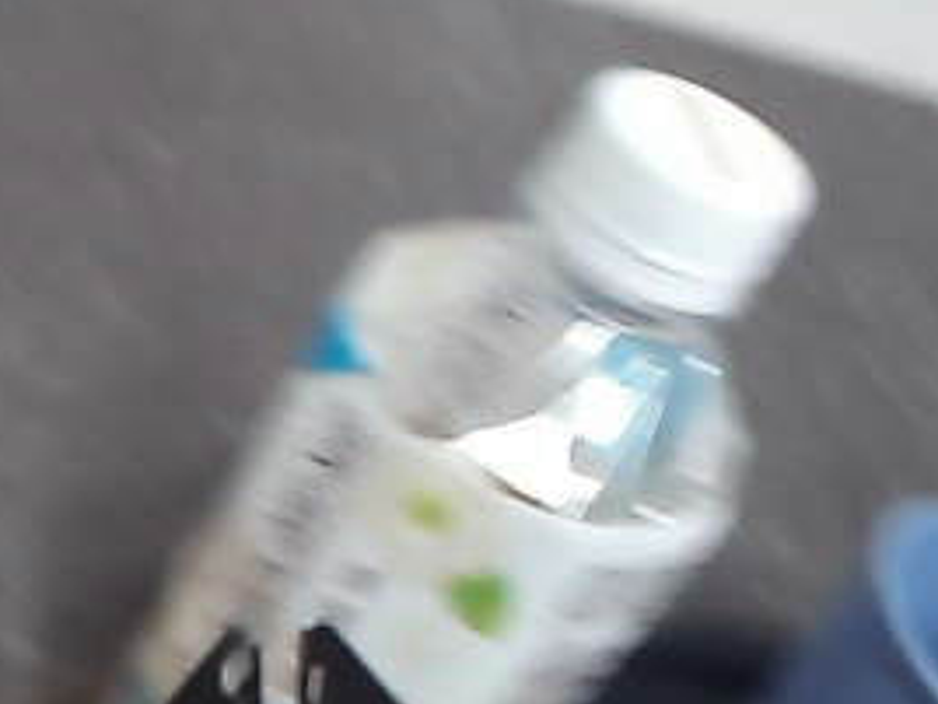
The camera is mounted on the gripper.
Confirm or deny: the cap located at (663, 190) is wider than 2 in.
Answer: no
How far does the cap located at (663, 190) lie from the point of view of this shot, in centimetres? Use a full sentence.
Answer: The cap located at (663, 190) is at a depth of 19.4 cm.
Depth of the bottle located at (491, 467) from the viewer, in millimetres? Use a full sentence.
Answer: The camera is separated from the bottle located at (491, 467) by 202 mm.
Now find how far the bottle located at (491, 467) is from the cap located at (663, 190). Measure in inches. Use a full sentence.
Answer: The straight-line distance between the cap located at (663, 190) and the bottle located at (491, 467) is 1.6 in.
